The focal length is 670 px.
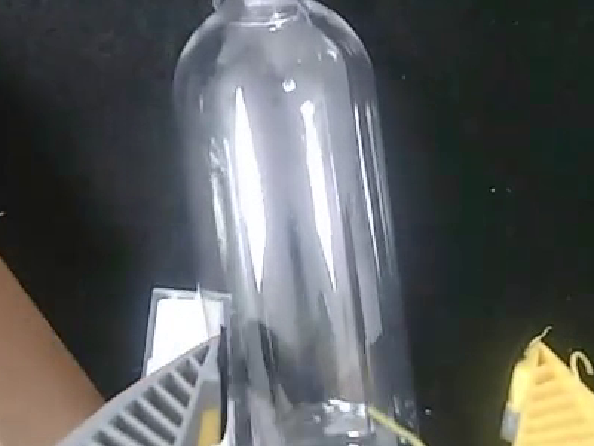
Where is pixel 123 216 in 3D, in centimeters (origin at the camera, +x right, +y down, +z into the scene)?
(-4.5, -0.2, 17.5)

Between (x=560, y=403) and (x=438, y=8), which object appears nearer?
(x=560, y=403)

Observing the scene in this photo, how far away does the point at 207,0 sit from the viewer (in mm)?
175

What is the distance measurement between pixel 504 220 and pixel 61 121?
11.5 centimetres

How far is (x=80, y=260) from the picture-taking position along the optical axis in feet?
0.578

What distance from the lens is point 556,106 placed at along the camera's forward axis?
0.532 feet

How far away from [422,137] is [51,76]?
0.320 ft

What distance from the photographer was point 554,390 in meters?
0.112

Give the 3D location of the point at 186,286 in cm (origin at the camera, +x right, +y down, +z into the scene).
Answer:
(-2.8, 1.6, 17.2)

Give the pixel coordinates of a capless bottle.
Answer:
(287, 210)

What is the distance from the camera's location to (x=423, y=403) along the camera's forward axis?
6.36 inches

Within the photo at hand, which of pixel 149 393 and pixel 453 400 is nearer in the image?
pixel 149 393

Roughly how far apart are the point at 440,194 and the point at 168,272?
71 mm

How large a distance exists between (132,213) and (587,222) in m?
0.112

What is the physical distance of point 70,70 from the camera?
180 millimetres

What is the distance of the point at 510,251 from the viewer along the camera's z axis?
16.1 cm

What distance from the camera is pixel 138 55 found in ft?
0.581
